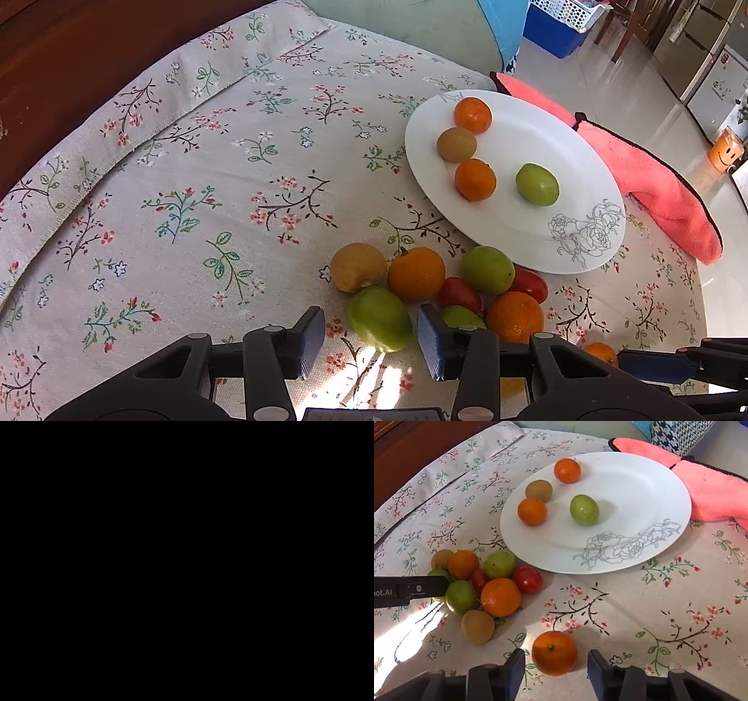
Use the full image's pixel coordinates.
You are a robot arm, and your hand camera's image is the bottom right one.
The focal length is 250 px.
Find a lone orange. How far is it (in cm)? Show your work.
Position in the image: (554, 653)
Opposite edges: (531, 653), (577, 653)
Apparent span = 577 − 531 = 46 px
Real span ≈ 2.8 cm
Depth = focal length × real span ÷ apparent span = 250 × 2.8 ÷ 46 = 15.2 cm
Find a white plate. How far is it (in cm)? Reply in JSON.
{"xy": [642, 482], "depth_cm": 25.5}
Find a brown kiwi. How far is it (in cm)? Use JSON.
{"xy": [538, 491], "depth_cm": 25.9}
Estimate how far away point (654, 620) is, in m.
0.184
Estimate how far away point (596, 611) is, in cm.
19.5
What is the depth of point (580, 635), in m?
0.189
